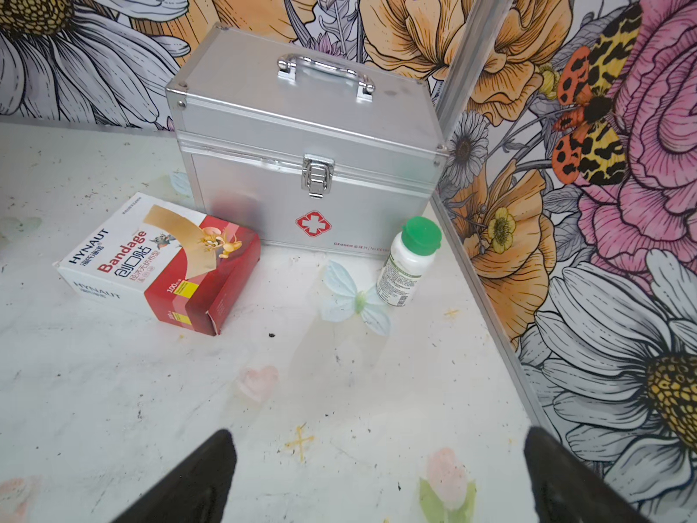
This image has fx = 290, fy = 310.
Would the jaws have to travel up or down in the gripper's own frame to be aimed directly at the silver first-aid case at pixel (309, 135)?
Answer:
up
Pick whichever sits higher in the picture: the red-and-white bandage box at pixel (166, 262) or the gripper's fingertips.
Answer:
the red-and-white bandage box at pixel (166, 262)
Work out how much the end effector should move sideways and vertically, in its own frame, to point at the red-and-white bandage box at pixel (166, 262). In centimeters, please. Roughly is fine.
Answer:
20 to the left / 3 down
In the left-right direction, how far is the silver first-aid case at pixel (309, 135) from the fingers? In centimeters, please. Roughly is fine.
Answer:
7 to the left
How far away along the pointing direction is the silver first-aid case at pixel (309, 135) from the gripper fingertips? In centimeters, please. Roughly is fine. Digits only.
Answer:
23
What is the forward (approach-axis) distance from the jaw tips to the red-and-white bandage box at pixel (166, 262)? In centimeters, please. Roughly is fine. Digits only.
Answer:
19
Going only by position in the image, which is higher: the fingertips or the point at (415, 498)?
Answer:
the fingertips
